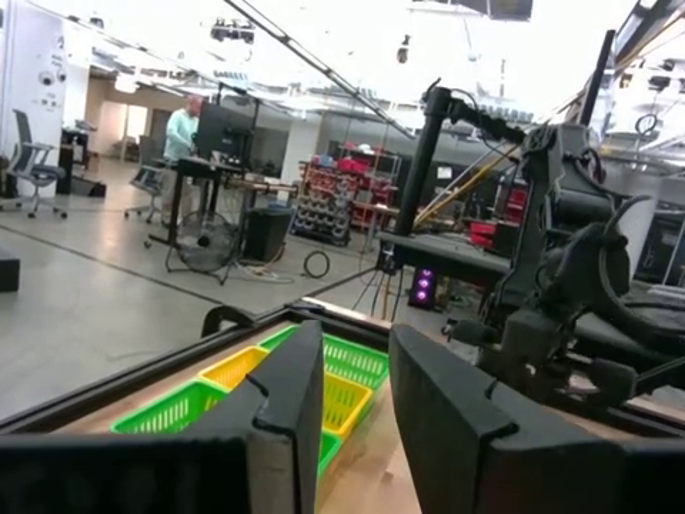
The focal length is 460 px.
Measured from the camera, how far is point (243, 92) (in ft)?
15.941

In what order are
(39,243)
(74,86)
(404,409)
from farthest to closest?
(74,86) → (39,243) → (404,409)

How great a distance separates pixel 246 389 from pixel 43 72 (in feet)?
16.849

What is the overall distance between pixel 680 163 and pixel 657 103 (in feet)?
1.940

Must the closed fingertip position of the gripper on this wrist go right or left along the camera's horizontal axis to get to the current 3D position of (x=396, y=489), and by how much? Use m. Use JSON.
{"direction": "right", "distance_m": 0.038}

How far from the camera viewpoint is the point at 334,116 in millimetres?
4858

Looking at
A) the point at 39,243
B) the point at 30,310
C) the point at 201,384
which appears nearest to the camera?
the point at 201,384

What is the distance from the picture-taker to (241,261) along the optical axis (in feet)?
12.051

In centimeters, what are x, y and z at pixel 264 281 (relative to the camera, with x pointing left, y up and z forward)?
(56.3, -18.0, 330.4)

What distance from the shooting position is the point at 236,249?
3.683 metres

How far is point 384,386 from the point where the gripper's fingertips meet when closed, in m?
0.425

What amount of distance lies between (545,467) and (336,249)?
439.0cm

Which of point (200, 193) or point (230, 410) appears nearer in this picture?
point (230, 410)

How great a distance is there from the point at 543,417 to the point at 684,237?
16.303ft

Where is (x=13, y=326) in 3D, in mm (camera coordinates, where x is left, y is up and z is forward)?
(1603, -337, 2147)

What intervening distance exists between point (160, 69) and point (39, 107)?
1.277 metres

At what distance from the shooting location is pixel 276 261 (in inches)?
151.10

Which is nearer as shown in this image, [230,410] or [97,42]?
[230,410]

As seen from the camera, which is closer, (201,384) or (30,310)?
(201,384)

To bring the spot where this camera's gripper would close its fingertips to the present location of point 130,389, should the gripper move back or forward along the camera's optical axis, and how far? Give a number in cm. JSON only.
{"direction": "forward", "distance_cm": 38.1}

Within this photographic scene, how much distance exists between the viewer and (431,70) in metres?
4.619

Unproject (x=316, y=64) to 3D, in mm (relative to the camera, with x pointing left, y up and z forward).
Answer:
(271, 1928, 4642)

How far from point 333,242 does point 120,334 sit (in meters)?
2.685

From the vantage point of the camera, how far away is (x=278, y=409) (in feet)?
0.211

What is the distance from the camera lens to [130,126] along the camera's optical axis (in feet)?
16.316

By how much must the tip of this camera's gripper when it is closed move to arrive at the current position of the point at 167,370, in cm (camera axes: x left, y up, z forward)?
(21.7, -11.8, 43.9)

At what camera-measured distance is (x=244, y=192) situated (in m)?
3.765
